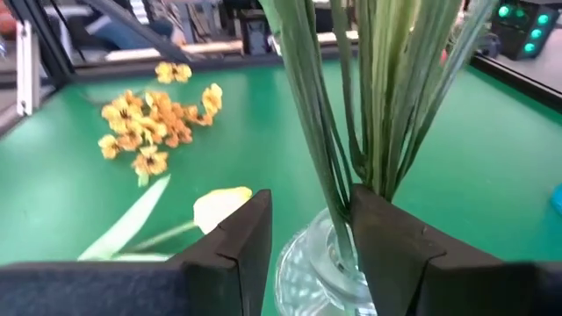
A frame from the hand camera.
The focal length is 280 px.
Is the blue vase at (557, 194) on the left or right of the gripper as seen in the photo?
Right.
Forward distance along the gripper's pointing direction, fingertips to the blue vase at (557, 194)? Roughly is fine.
~11 cm.
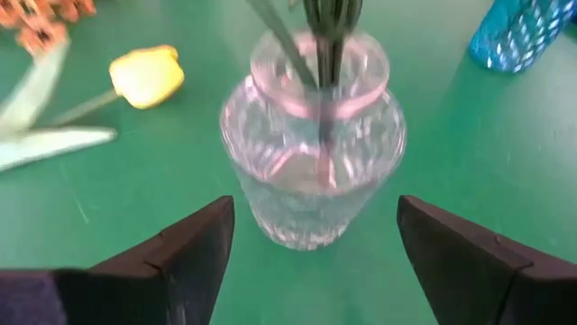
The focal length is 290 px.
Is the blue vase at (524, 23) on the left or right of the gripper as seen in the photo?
Right.
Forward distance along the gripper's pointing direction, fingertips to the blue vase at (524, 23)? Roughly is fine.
~14 cm.
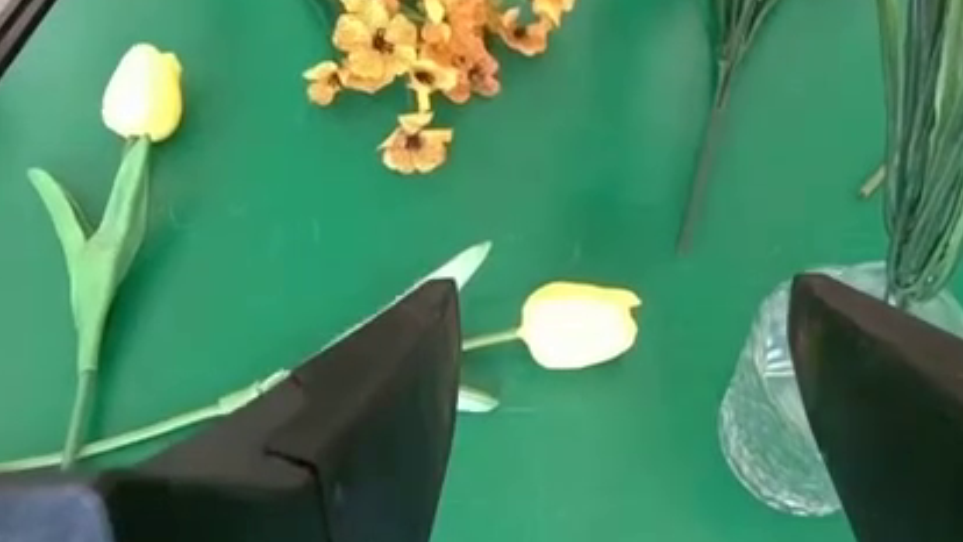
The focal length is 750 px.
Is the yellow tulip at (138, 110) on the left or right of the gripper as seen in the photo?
Left.
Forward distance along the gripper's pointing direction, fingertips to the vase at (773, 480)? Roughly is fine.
~12 cm.
